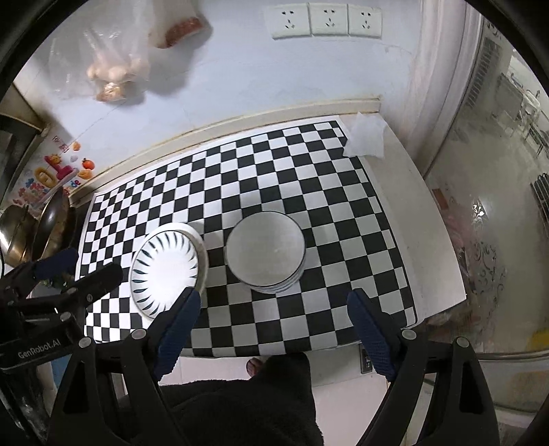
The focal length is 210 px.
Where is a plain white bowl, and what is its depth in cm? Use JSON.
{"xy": [266, 243], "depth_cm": 28.7}
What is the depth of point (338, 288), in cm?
32.2
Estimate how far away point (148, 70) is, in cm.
27.6
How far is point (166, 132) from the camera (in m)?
0.50
